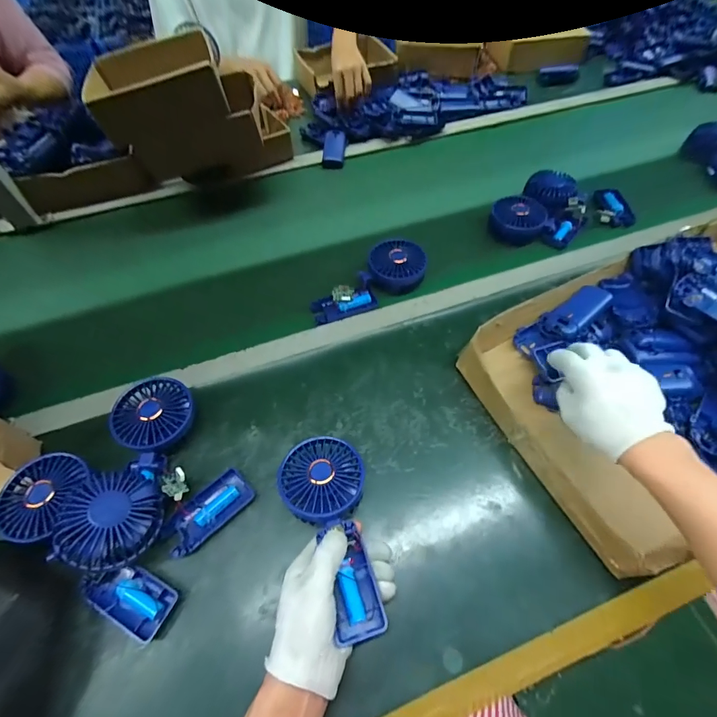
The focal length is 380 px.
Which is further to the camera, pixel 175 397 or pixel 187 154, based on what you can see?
pixel 187 154

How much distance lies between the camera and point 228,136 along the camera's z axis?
70.1cm

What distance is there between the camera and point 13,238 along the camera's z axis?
707 mm

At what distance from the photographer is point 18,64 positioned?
36.03 inches

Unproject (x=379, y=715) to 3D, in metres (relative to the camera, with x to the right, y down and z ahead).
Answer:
(0.018, 0.306, 0.327)

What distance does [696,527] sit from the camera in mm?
308

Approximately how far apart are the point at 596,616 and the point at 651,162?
878 mm

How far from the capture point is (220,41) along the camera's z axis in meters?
1.00

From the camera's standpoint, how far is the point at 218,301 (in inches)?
25.50

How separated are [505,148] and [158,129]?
708 millimetres

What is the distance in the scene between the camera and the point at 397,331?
0.54 m

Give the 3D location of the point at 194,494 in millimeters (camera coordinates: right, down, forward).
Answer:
(-178, 148, 414)

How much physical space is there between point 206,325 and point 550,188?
24.94 inches

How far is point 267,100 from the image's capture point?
0.89m

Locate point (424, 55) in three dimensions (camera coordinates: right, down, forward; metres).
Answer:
(0.164, -0.750, 0.943)

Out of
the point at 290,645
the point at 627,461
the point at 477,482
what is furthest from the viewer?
the point at 477,482

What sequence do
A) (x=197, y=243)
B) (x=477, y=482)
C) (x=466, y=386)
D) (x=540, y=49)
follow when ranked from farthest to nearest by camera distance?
(x=540, y=49) → (x=197, y=243) → (x=466, y=386) → (x=477, y=482)

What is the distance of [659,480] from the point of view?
32.7cm

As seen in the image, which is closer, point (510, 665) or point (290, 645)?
point (290, 645)

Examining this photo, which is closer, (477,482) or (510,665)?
(510,665)

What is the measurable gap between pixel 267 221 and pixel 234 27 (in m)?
0.62

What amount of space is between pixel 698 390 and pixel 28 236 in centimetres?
110.4

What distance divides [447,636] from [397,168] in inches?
32.82
